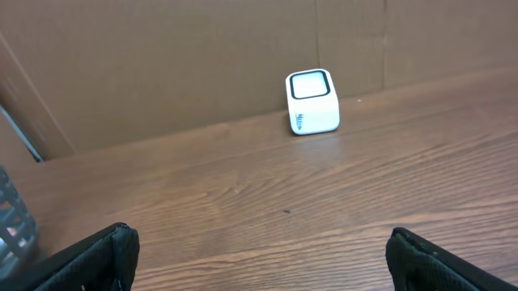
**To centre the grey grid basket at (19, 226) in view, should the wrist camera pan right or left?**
Left

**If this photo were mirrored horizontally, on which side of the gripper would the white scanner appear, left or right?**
Left

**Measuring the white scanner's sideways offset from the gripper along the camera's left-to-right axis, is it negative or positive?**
Positive

